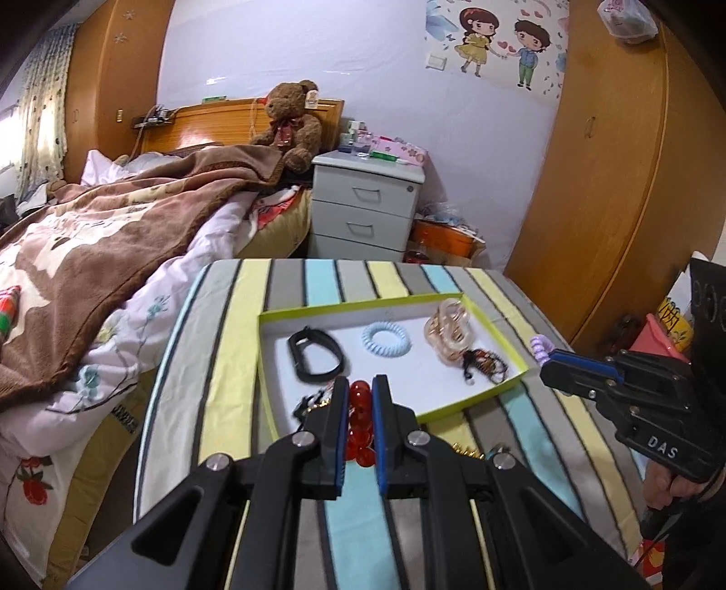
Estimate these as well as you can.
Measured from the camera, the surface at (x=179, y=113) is 1.142 m away.
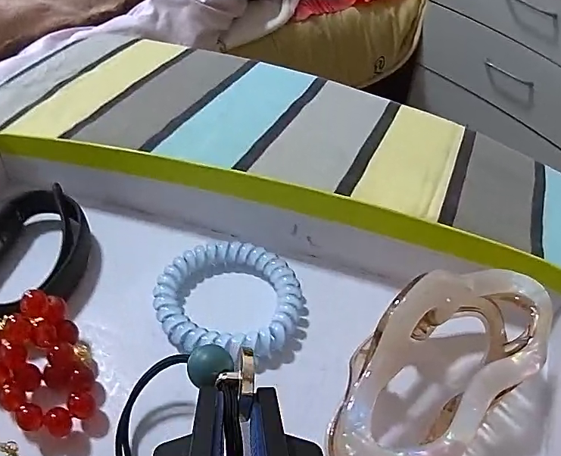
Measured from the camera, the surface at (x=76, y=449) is 0.128 m away.
